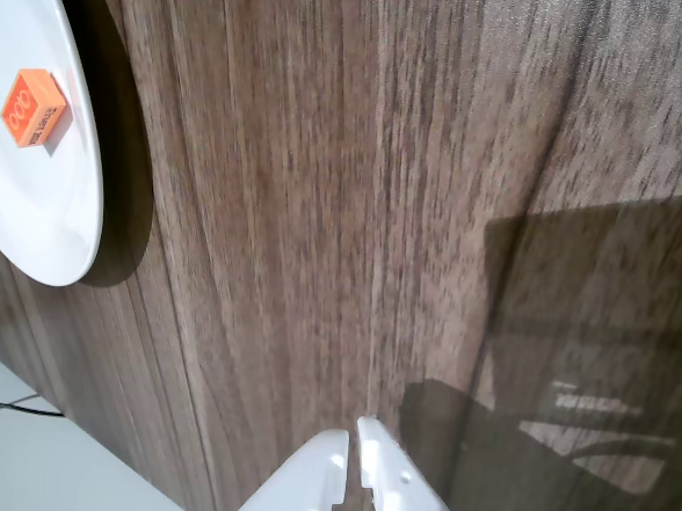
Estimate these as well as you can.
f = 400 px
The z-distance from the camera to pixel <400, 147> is 11.5 centimetres.
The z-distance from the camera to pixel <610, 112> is 9.0 centimetres.
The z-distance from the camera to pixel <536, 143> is 9.9 centimetres.
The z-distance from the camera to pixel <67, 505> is 29.8 centimetres.
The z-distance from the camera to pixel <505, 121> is 10.1 centimetres.
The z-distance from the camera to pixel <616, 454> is 11.4 centimetres.
